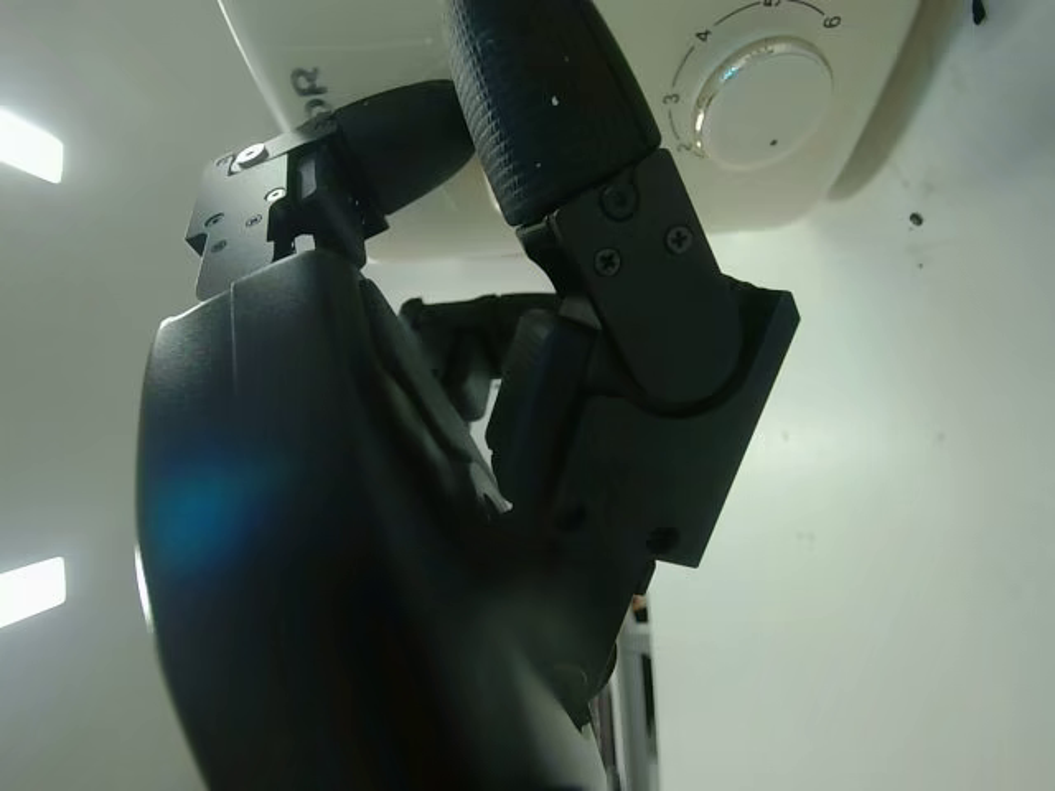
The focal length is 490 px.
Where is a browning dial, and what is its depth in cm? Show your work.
Location: (762, 104)
Opposite edges: (710, 77), (814, 130)
Apparent span = sqrt((814 - 710)^2 + (130 - 77)^2) = 117 px
True span ≈ 2.9 cm
Depth = focal length * true span / apparent span = 490 * 2.9 / 117 = 12.1 cm
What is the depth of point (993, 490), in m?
0.112
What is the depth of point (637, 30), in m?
0.113
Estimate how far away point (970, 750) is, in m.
0.121
